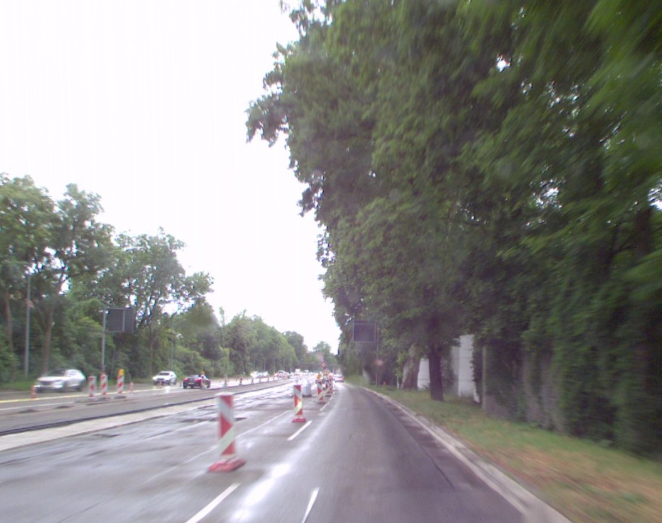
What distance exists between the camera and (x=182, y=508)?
6562mm

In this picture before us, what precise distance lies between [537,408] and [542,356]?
174 cm

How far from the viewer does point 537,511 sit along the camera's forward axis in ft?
18.7

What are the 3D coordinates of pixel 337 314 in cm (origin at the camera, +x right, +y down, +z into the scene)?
(99, 653, 7315)

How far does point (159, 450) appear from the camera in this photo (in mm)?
12234

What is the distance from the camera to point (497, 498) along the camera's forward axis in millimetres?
6912

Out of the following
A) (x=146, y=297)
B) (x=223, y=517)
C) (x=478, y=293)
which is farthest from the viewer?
(x=146, y=297)

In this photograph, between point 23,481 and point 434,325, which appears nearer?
point 23,481

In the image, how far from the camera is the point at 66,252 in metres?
52.4

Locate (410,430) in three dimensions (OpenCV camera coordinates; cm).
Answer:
(217, 447, 1571)

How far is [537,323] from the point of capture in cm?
1674

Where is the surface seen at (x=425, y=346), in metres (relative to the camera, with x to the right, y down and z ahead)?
(4.74, 4.21, 29.55)

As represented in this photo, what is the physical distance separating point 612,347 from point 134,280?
220ft

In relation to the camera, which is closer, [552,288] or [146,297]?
[552,288]

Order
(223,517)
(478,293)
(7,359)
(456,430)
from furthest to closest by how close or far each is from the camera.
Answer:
1. (7,359)
2. (478,293)
3. (456,430)
4. (223,517)

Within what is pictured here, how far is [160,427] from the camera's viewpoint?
18.0 meters

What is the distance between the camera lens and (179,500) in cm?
723

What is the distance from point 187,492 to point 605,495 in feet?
16.9

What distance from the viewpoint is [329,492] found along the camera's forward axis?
734cm

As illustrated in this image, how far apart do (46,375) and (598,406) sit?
1587 inches

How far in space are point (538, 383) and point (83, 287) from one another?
2368 inches

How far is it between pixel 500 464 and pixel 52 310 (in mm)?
47607
